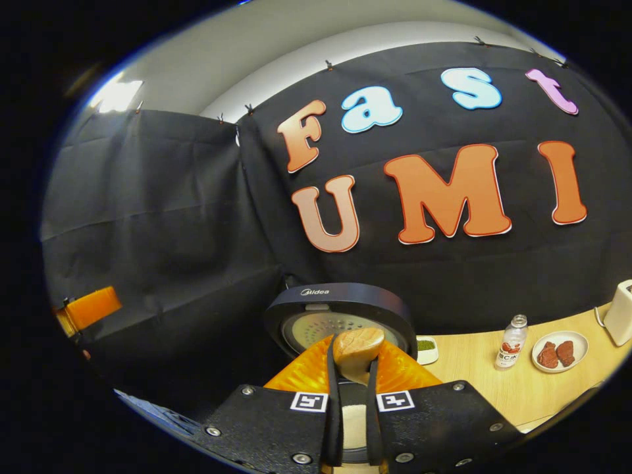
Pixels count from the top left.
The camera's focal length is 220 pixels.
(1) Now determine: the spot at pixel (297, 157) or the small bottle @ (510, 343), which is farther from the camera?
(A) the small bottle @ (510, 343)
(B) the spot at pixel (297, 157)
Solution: B
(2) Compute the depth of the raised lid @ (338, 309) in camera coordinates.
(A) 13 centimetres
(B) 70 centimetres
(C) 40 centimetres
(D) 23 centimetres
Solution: D
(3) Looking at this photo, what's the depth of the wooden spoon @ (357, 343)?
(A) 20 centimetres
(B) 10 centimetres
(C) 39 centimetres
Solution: B
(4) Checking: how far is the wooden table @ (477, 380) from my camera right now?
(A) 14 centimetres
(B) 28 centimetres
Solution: B
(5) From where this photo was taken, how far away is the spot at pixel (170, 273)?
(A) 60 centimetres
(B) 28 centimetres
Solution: A
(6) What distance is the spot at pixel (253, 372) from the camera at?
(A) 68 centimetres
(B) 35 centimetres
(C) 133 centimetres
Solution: A
